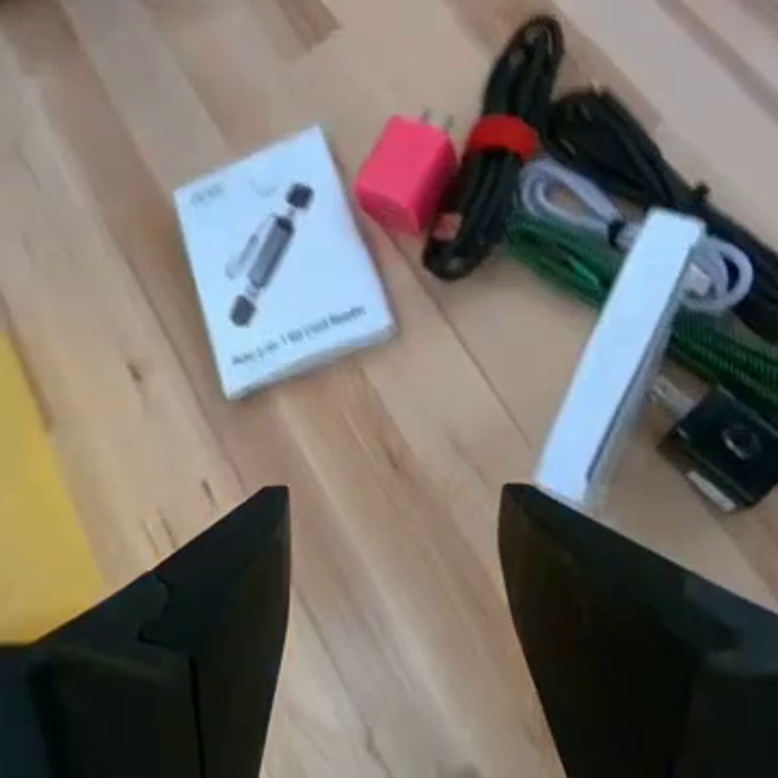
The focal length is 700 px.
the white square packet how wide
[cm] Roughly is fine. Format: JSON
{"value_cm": 8}
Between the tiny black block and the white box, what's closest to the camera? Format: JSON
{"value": "white box"}
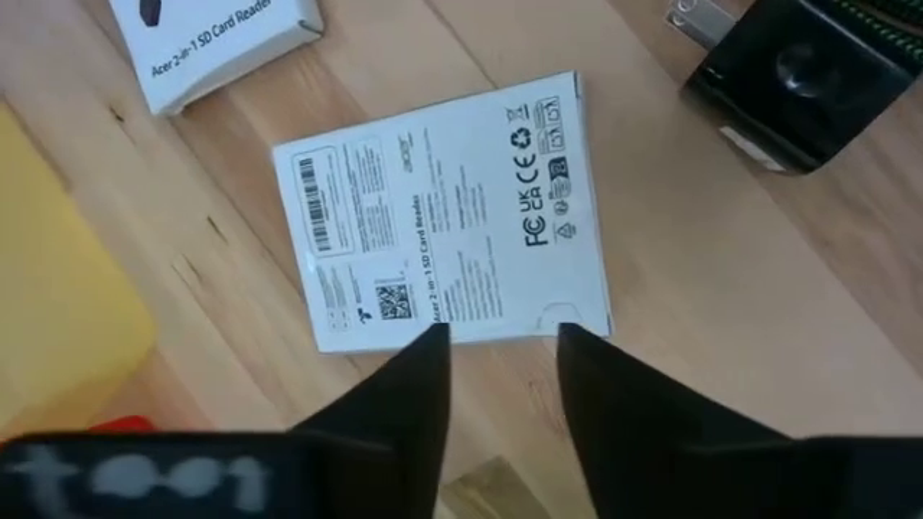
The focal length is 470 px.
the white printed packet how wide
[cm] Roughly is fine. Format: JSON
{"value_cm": 8}
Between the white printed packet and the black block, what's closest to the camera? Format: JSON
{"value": "black block"}
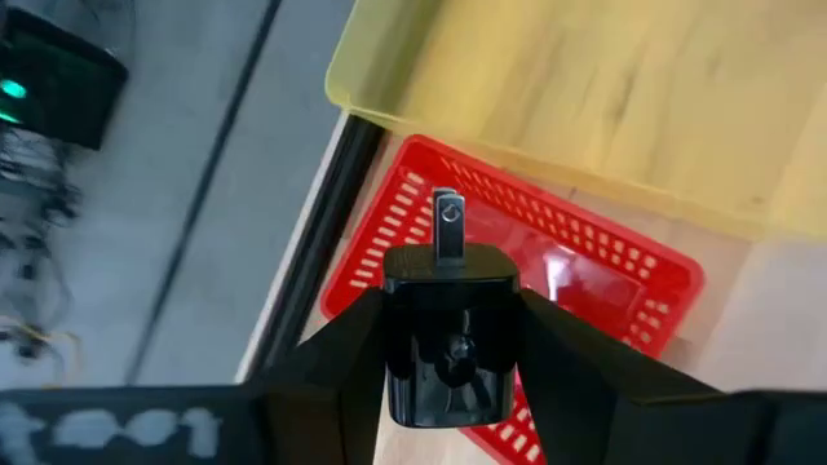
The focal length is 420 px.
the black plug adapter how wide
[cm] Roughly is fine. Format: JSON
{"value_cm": 3}
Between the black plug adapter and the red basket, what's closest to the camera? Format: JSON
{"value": "black plug adapter"}
